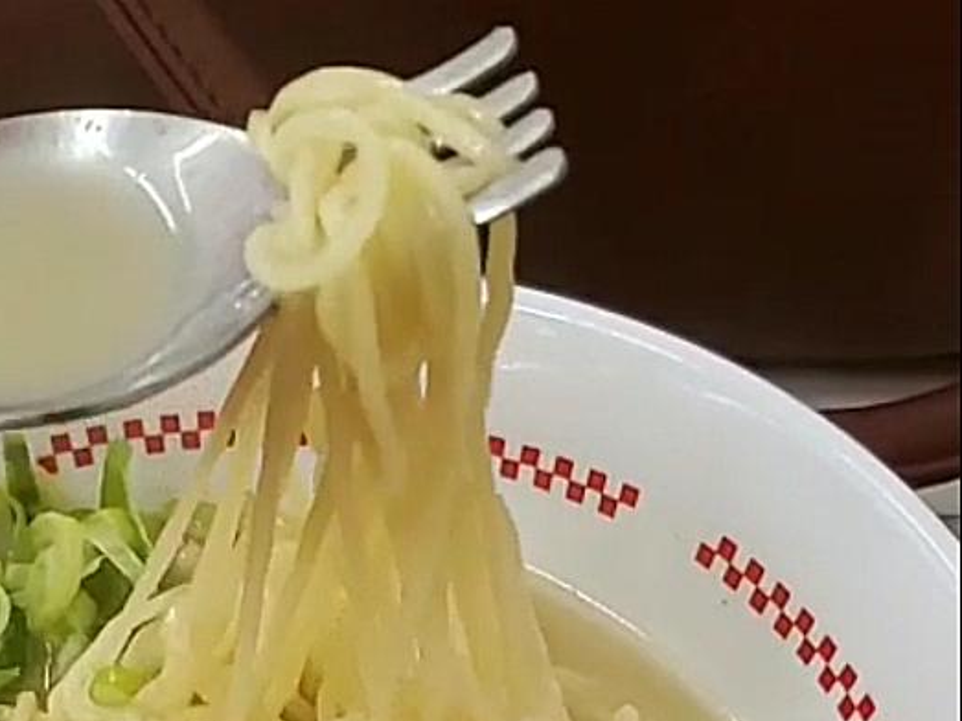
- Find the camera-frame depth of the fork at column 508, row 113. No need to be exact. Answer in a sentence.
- From the lens, the fork at column 508, row 113 is about 0.39 m away.
